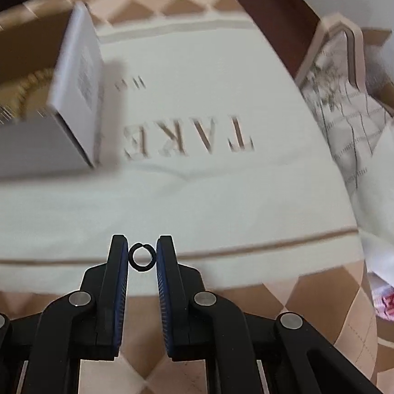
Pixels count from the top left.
**Which of the two, point (x=293, y=258) or point (x=172, y=13), is further from the camera?**
point (x=172, y=13)

**Depth estimate for point (x=261, y=160), please. Give it in centimetres. Leave out the unit.**
20.2

**Work out which of point (x=367, y=237) and point (x=140, y=160) is closer to the camera.**
point (x=140, y=160)

**How far into the scene is point (x=347, y=343), counting from the camera? Give it in centimetres. Leave out the unit.**
15.7

**Judging from the image, how far is point (x=293, y=258) from point (x=261, y=160)? Give it in centimetres. Leave out the unit.**
7.4

**Is point (x=207, y=0) more distant from the camera than 18 cm?**
yes

**How far is point (x=367, y=237) away from point (x=140, y=160)? Give it in centimetres. Leave out the unit.**
45.1

